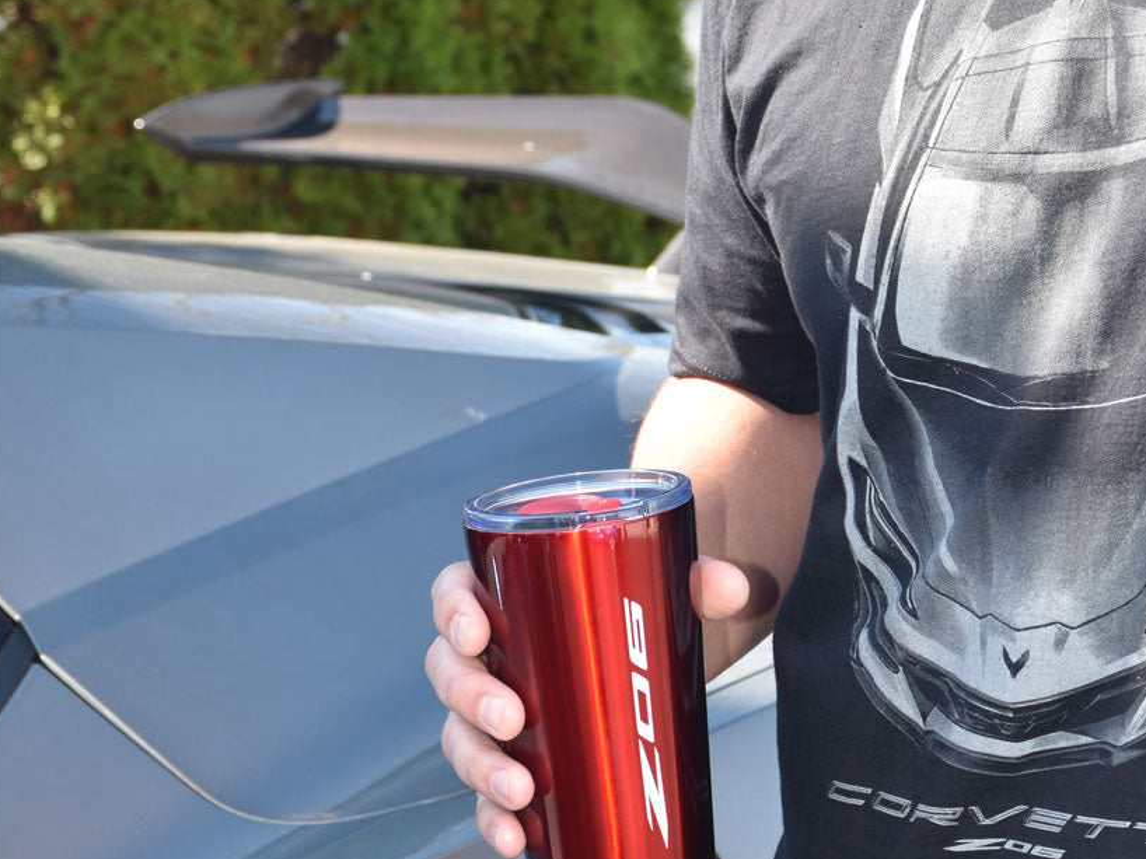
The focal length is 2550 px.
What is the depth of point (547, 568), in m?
0.899
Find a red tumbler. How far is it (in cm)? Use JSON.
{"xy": [603, 704], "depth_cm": 91.2}
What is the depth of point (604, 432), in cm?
134.4
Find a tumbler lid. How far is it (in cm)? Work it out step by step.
Location: (577, 499)
Edges: (463, 516), (689, 485)
Size in pixels = sqrt((689 - 463)^2 + (516 - 485)^2) = 228 px
Physical size ≈ 8.3 cm
Depth = focal length * physical size / size in pixels = 2550 * 8.3 / 228 = 92.8 cm
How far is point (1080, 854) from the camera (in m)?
0.864
